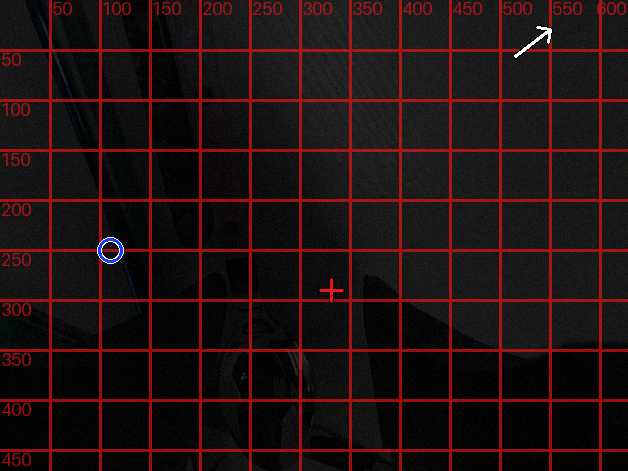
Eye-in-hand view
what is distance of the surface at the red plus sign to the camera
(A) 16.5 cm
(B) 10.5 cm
A
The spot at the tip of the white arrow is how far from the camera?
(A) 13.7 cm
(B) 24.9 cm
A
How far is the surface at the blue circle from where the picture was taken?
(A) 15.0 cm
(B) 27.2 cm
A
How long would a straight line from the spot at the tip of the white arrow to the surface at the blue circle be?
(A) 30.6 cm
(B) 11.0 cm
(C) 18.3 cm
C
